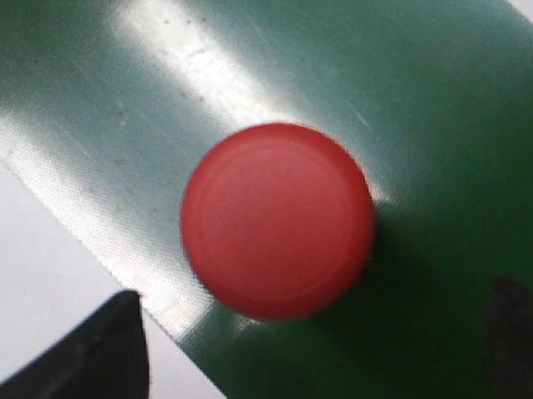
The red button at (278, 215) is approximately 34mm in width.
